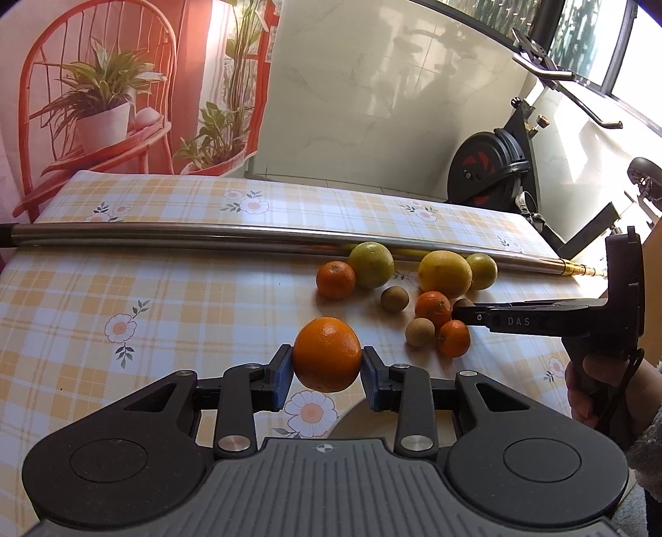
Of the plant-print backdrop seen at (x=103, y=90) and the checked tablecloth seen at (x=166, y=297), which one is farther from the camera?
the plant-print backdrop
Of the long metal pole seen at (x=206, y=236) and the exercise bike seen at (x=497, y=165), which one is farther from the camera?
the exercise bike
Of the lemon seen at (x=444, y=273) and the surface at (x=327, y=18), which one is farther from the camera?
the surface at (x=327, y=18)
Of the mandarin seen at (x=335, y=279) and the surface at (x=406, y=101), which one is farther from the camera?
the surface at (x=406, y=101)
